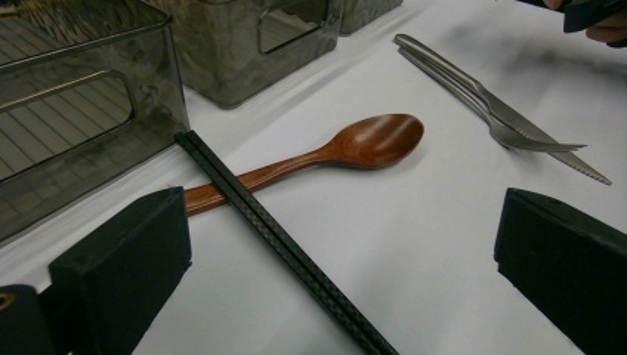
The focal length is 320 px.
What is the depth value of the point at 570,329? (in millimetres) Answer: ~68 mm.
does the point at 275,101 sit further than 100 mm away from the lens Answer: Yes.
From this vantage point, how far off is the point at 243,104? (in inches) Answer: ~9.8 in.
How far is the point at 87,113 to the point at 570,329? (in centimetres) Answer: ~20.6 cm.
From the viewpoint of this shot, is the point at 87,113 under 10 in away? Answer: Yes.
